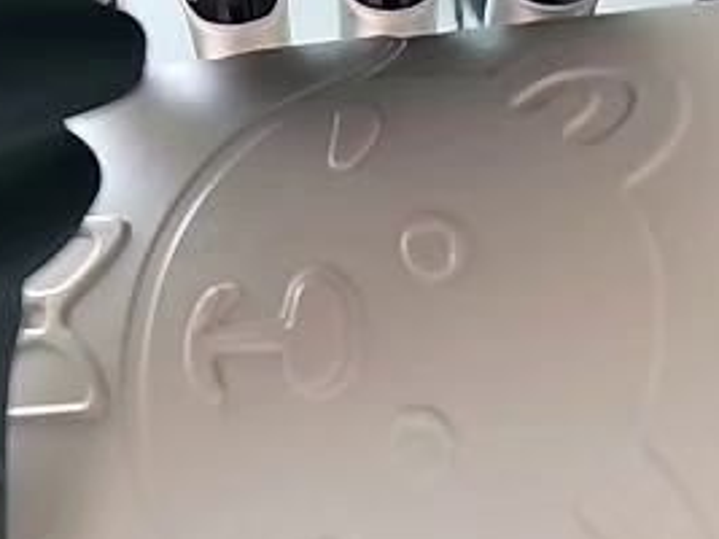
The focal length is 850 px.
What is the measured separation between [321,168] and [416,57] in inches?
0.67

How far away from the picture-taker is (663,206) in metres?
0.083

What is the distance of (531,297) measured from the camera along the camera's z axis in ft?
0.276

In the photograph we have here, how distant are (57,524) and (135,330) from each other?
22mm

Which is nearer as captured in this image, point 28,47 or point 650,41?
point 28,47

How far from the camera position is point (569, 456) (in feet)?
0.262

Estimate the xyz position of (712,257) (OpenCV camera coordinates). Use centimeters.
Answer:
(3.3, -0.1, 8.1)

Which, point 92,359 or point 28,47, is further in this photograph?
point 92,359

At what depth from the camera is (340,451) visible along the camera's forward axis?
0.279 ft

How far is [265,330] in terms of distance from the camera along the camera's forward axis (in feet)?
0.288

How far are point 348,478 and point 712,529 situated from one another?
0.034m

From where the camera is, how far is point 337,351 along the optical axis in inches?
3.40

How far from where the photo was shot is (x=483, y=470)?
0.082m

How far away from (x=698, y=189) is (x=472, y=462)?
3.4 cm

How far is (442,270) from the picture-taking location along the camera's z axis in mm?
87

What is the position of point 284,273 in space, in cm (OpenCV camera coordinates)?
(-0.8, 0.0, 8.9)

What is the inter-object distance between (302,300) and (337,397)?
11mm

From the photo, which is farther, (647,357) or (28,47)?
(647,357)

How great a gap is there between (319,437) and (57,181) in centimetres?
3.6

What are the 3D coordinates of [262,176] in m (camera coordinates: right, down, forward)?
(-0.011, -0.010, 0.093)

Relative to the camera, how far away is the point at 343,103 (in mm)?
94
